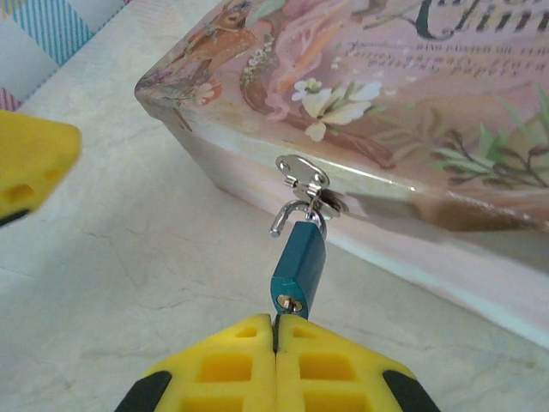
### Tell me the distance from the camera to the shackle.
12.3 centimeters.

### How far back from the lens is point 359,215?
12.7 centimeters.

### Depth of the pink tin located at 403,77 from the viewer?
11.7 centimeters.

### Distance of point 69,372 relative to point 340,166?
21.0 centimeters.

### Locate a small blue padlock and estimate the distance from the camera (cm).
298,262, 10.0 centimeters

